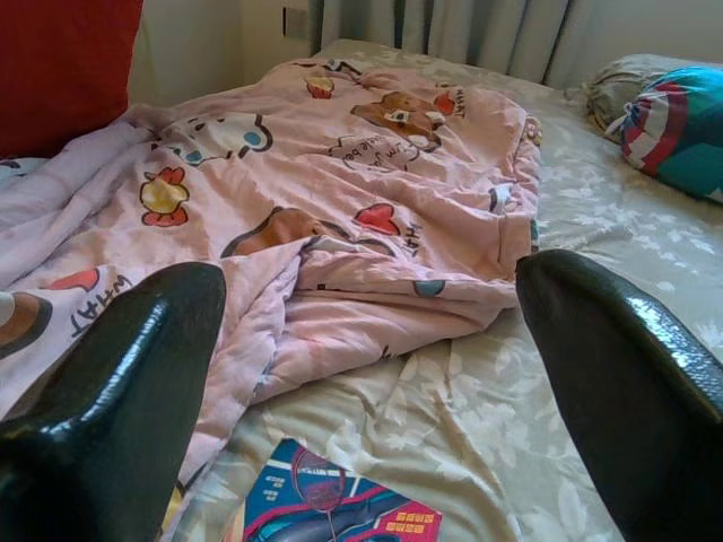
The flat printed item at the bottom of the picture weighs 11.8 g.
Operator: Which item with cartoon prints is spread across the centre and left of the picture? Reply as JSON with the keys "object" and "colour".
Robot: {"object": "blanket", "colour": "pink"}
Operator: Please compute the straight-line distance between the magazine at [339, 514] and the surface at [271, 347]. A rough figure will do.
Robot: ~6 inches
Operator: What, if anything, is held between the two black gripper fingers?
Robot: The gripper isn't holding anything, as its fingers are wide open.
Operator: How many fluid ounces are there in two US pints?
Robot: There are 32 US fluid ounces in two US pints.
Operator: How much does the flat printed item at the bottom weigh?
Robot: It weighs 11.8 g.
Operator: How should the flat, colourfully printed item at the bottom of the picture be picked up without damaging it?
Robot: Pinch it gently by an edge and lift slowly so that it doesn't crease or tear.
